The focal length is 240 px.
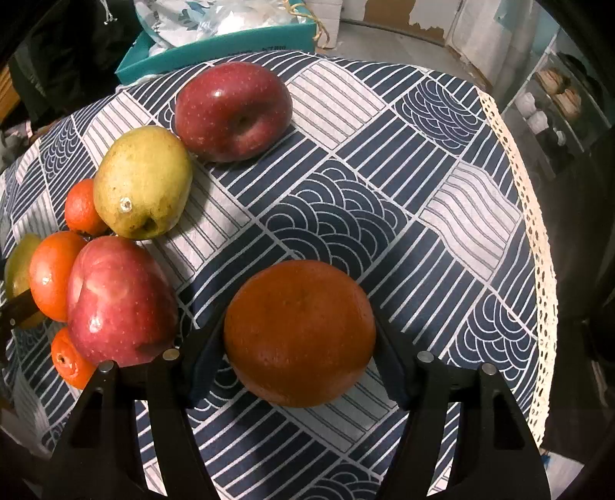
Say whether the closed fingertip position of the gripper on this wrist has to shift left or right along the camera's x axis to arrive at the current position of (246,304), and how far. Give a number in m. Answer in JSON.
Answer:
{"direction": "left", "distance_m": 0.021}

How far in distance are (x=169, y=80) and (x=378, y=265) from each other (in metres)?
0.24

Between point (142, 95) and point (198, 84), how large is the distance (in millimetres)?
126

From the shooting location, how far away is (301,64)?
16.4 centimetres

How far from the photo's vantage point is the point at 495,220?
13.0cm

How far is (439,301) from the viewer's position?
0.13 m

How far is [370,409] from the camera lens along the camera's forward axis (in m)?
0.11

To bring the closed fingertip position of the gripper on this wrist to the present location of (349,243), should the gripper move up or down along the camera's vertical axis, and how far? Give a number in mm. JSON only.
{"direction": "up", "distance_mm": 40}

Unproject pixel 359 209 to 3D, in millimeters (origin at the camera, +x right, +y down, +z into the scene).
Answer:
(40, -26, 148)

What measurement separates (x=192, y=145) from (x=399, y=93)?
6.93 inches

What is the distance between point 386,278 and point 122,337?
0.14 meters

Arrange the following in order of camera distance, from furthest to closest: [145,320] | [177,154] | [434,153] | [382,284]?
1. [434,153]
2. [382,284]
3. [177,154]
4. [145,320]

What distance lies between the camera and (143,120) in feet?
0.54

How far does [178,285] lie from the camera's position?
139mm

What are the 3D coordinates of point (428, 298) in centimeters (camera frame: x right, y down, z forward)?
(8.2, 3.1, 13.0)

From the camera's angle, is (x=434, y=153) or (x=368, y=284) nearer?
(x=368, y=284)

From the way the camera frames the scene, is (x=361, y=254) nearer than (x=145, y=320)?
No

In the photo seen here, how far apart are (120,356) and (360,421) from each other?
134 mm

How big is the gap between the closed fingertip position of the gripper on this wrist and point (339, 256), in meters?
0.04

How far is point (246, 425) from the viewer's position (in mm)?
110

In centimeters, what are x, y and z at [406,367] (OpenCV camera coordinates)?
(3.7, 4.0, 6.7)

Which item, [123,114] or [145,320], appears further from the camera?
[123,114]

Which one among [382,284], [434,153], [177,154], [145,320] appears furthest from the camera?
[434,153]

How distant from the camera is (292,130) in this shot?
0.17 metres

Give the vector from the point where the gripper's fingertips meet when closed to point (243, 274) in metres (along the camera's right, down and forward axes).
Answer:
(-0.033, -0.022, 0.009)

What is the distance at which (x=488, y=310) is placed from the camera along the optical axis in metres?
0.12

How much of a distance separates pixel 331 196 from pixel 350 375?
0.11 m
